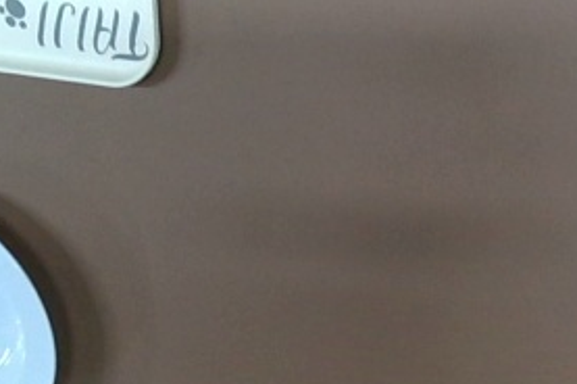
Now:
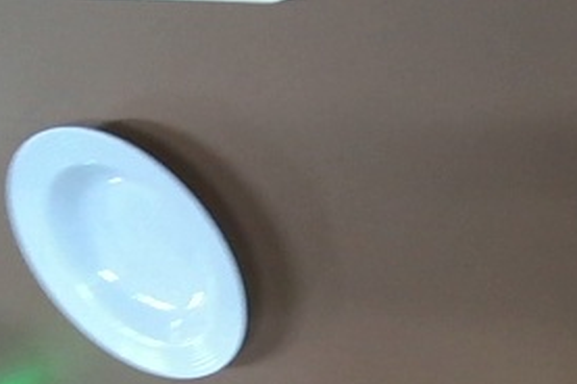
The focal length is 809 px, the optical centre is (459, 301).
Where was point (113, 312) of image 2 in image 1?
out of view
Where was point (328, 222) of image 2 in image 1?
[147, 287]
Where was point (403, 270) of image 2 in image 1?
[217, 334]
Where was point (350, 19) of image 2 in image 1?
[186, 109]
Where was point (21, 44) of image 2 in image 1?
out of view
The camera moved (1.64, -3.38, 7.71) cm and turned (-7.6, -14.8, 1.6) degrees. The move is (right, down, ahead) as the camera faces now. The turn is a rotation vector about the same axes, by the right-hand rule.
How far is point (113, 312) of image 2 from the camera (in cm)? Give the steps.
Match in image 1: out of view, so can't triangulate
Depth by eye ≈ 67.4 cm
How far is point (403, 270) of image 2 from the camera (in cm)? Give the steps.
Match in image 1: (217, 334)
Lens distortion: small
Without the rotation = (217, 334) rotated by (7.6, 14.8, -1.6) degrees = (432, 230)
Disparity in y = 230 - 270 = -40 px
Pixels from centre = 230 - 301 = -71 px
Depth = (focal length · move down - pixels from centre · move ahead) / disparity = (809 · (-3.38) - (-71) · 7.71) / (-40) = (-2734.42 - (-547.41)) / (-40) = -2187.01 / (-40) = 54.7 cm
